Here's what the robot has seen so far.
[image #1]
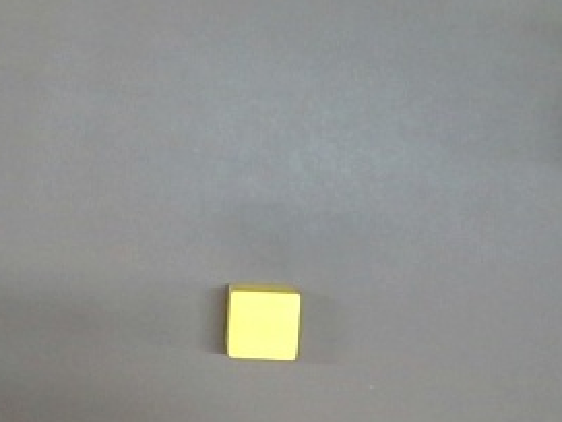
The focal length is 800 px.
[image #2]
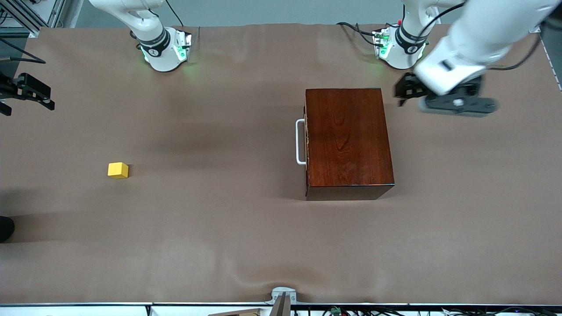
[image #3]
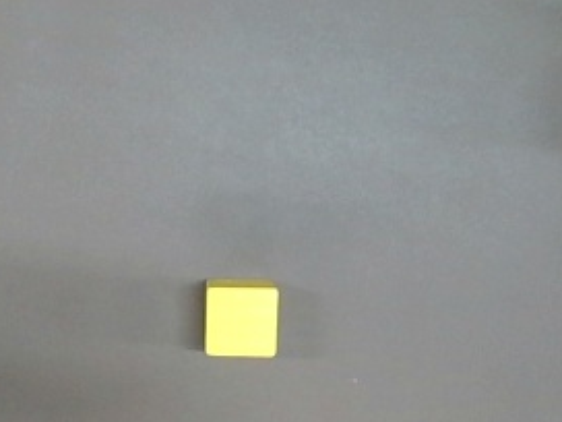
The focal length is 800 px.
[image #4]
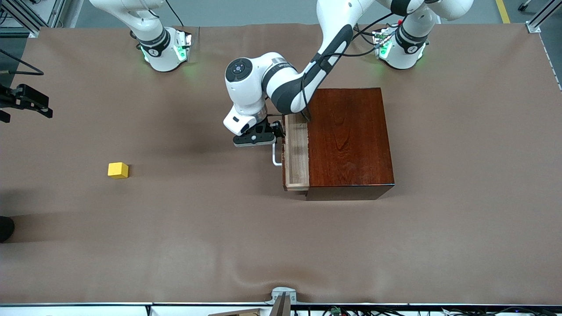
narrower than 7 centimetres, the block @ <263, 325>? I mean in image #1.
Yes.
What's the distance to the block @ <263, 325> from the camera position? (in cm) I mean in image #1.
About 58.4 centimetres.
